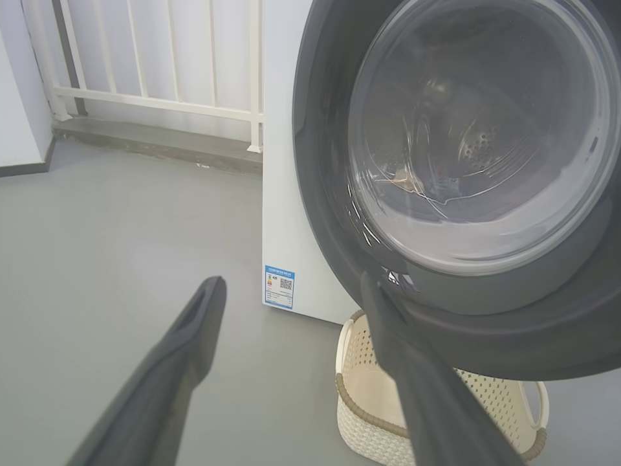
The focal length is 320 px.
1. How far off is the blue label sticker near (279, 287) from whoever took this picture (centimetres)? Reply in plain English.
The z-distance from the camera to the blue label sticker near (279, 287) is 68.8 centimetres.
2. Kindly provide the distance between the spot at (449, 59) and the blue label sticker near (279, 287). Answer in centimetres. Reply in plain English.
Measured point to point, the spot at (449, 59) and the blue label sticker near (279, 287) are 50.6 centimetres apart.
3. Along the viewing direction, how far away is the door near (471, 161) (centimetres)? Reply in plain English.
The distance between the lens and the door near (471, 161) is 47.4 centimetres.
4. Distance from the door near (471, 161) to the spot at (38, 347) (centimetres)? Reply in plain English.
The door near (471, 161) lies at a distance from the spot at (38, 347) of about 86.5 centimetres.
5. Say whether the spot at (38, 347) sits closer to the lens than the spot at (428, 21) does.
nope
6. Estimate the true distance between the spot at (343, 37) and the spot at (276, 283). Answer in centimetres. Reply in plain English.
The spot at (276, 283) lies at a distance from the spot at (343, 37) of about 46.6 centimetres.
